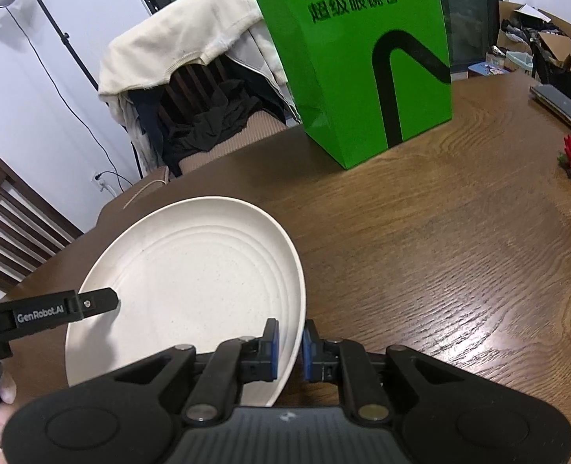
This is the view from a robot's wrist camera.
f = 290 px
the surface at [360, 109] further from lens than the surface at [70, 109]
nope

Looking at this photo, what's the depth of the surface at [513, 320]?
Depth: 168 millimeters.

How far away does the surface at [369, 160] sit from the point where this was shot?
I'd say 315 millimeters.

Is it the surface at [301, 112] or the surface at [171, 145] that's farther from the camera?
The surface at [171, 145] is further.

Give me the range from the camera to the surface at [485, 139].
The surface at [485, 139] sits about 283 millimeters away.

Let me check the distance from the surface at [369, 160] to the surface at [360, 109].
Looks like 63 millimeters.

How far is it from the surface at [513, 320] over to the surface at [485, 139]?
Roughly 225 millimeters in a straight line.

